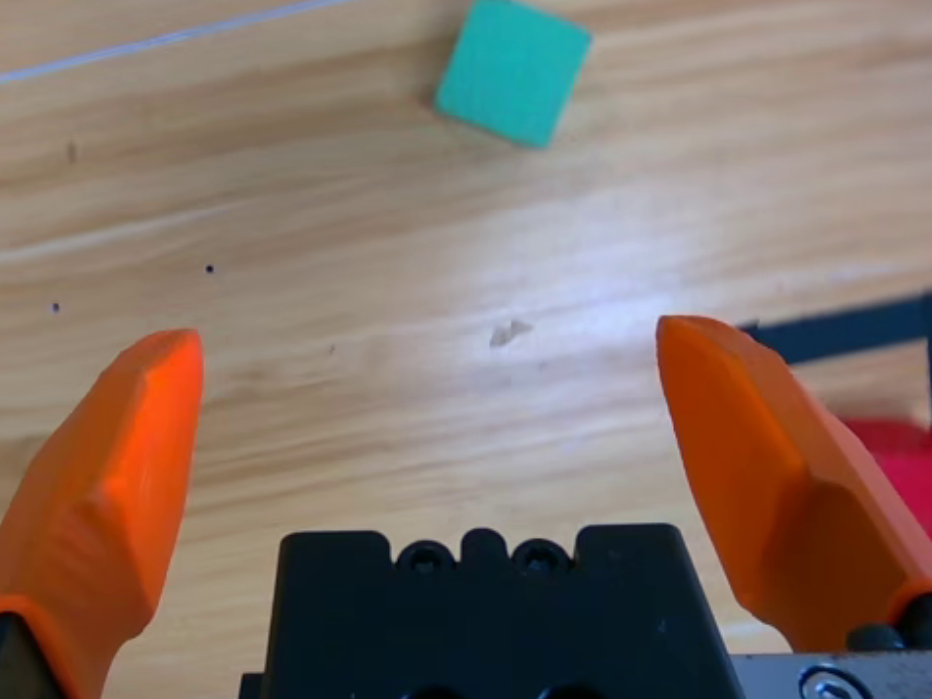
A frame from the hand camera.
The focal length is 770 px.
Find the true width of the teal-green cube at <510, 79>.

That'd be about 4.0 cm.

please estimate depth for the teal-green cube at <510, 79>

It's 24.9 cm away.

